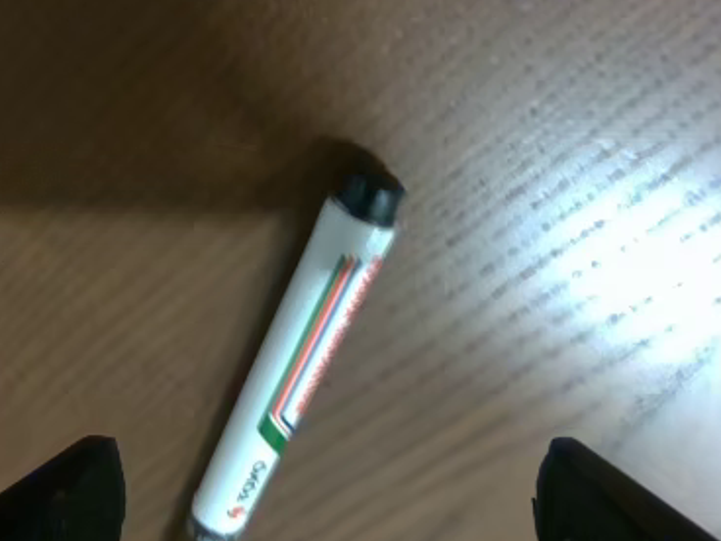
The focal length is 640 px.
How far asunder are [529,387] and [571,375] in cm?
1.0

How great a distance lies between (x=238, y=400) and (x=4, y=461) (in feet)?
0.242

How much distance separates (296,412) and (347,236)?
0.047 meters

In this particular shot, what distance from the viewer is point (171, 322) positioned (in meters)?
0.153

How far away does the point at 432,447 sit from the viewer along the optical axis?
169 millimetres

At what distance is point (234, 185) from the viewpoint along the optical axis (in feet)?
0.459

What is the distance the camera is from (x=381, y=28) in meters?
0.127

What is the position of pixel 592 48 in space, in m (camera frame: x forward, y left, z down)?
(0.129, -0.047, -0.045)

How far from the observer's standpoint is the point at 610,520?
7.4cm

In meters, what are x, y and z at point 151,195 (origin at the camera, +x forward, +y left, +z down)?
(0.140, 0.047, -0.017)

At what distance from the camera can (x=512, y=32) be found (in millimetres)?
128

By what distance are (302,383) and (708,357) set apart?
98mm

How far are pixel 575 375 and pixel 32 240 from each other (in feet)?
0.441

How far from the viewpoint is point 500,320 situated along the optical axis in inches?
6.05

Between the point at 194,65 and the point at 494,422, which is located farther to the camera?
the point at 494,422

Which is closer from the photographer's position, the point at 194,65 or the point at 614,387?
the point at 194,65

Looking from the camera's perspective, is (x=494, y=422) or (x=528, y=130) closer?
(x=528, y=130)

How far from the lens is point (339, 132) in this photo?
135 millimetres

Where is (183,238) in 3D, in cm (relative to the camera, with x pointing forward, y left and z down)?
(14.5, 4.1, -0.7)

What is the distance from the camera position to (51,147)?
136mm

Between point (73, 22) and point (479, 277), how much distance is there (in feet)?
0.341
